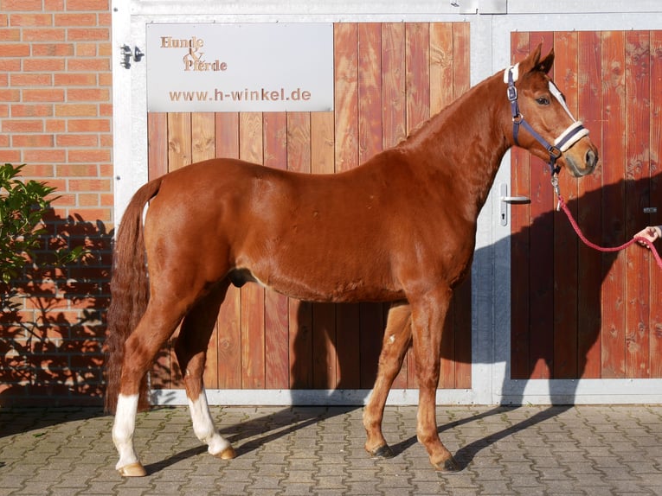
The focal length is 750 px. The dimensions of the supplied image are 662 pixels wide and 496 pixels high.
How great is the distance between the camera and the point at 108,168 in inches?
217

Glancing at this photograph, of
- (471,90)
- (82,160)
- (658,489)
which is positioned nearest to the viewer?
(658,489)

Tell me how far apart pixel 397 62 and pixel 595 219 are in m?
1.87

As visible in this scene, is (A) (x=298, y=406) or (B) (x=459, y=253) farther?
(A) (x=298, y=406)

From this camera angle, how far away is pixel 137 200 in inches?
165

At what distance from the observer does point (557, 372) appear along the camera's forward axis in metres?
5.58

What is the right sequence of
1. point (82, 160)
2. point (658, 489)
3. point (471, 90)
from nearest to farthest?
1. point (658, 489)
2. point (471, 90)
3. point (82, 160)

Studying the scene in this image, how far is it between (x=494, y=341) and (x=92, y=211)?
313 centimetres

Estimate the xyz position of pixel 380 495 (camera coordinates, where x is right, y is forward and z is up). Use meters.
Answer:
(0.24, 3.71, -1.23)

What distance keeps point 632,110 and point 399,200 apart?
7.67 ft

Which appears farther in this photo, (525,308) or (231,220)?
(525,308)

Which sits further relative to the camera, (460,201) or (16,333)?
(16,333)

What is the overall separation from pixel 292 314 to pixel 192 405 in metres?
1.33

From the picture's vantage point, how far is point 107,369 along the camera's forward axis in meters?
4.22

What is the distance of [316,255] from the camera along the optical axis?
415 centimetres

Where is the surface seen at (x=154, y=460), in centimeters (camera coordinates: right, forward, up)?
(-101, 430, -122)

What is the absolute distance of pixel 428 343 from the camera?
4157 millimetres

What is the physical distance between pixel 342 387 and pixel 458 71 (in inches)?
97.8

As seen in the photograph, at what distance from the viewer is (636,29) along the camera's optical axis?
549 centimetres

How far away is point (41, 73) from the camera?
5491 mm

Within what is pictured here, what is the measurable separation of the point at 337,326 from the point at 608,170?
2.31 metres

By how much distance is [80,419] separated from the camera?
523 cm

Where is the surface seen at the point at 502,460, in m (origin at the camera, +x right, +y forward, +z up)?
(0.98, 4.28, -1.21)
